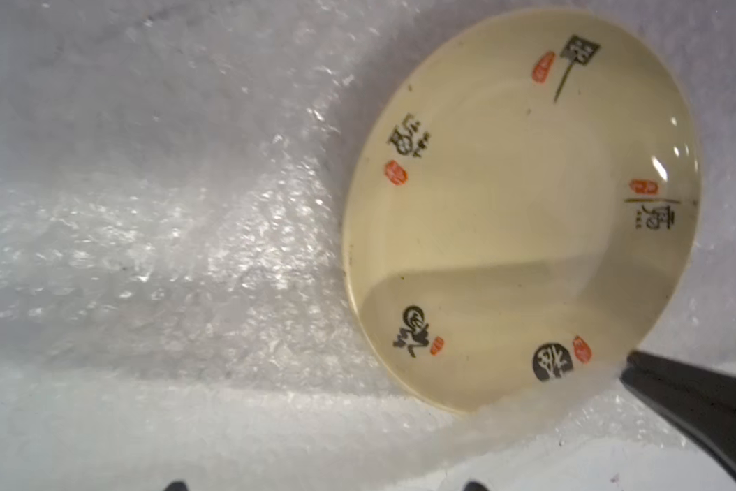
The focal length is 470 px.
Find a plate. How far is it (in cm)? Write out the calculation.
Position in the image: (521, 207)
Edges: (342, 263), (697, 139)
Size in the image = √((697 − 342)² + (263 − 139)²) = 376 px
Actual size ≈ 16.1 cm
Distance from the camera = focal length × actual size / size in the image = 470 × 16.1 / 376 = 20.1 cm
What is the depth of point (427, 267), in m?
0.198
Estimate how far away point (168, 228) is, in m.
0.176
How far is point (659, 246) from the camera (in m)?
0.211
